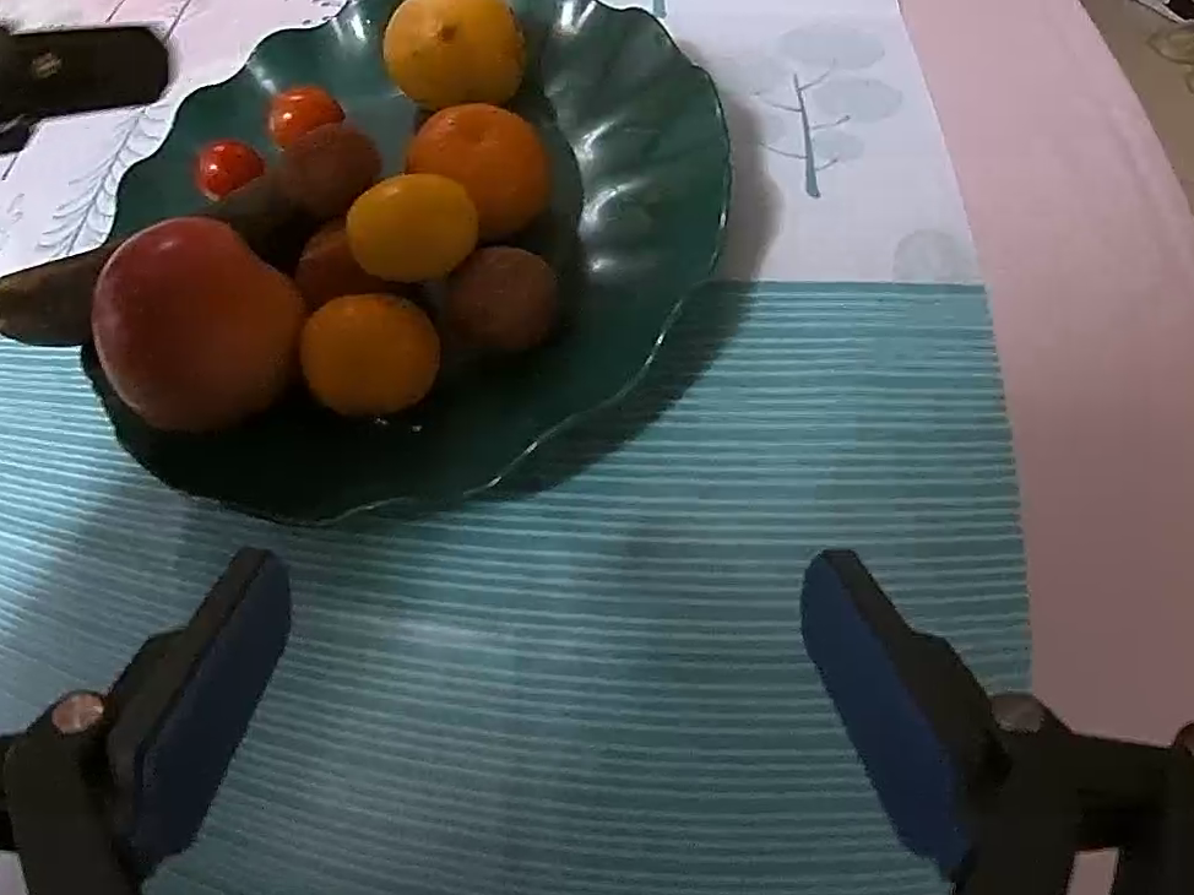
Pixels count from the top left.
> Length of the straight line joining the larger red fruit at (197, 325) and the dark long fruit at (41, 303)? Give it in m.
They're about 0.083m apart.
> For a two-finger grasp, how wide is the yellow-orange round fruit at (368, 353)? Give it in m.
Maybe 0.040m.
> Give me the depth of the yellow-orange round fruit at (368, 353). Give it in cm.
Roughly 19.7cm from the viewpoint.
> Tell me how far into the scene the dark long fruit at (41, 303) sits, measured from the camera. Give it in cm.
Its depth is about 21.2cm.
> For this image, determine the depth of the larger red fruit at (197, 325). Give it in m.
About 0.186m.
